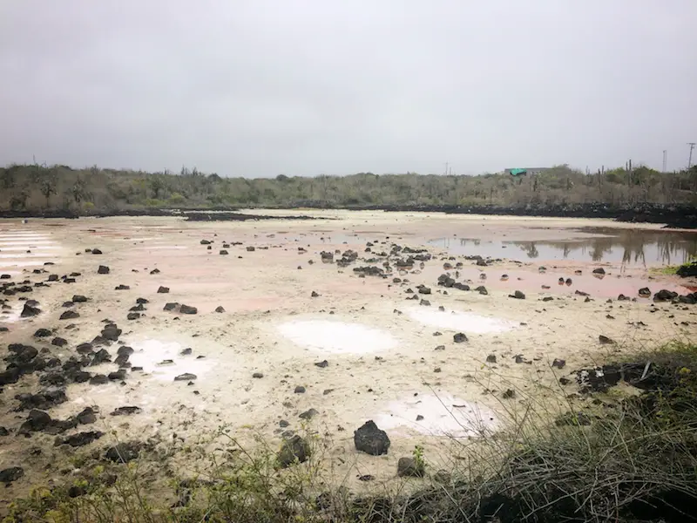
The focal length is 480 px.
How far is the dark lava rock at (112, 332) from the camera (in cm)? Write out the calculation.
Edge pixels: (100, 332), (121, 332)
True size ≈ 34.8 cm
Size in pixels = 121 − 100 = 21 px
Depth = focal length × true size / size in pixels = 480 × 34.8 / 21 = 795.4 cm
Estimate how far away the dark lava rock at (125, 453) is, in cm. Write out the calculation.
Edge pixels: (104, 454), (140, 450)
True size ≈ 34.4 cm
Size in pixels = √((140 − 104)² + (454 − 450)²) = 36 px
Depth = focal length × true size / size in pixels = 480 × 34.4 / 36 = 458.7 cm
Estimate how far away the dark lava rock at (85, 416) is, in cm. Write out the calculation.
Edge pixels: (75, 417), (96, 417)
True size ≈ 22.8 cm
Size in pixels = 96 − 75 = 21 px
Depth = focal length × true size / size in pixels = 480 × 22.8 / 21 = 521.1 cm
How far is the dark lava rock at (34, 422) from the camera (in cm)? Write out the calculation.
Edge pixels: (22, 423), (52, 423)
True size ≈ 30.5 cm
Size in pixels = 52 − 22 = 30 px
Depth = focal length × true size / size in pixels = 480 × 30.5 / 30 = 488.0 cm
